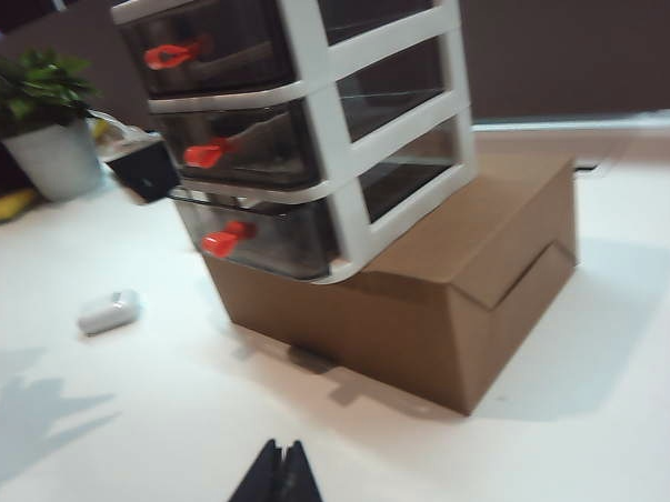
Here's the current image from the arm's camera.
### Along the gripper's forward direction, how far do the fingertips have left to the earphone case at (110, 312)? Answer in a sentence.
Measured along the approach axis, the fingertips are short of the earphone case by 32.1 cm.

### Check: the earphone case lies to the left of the end effector? Yes or no?
Yes

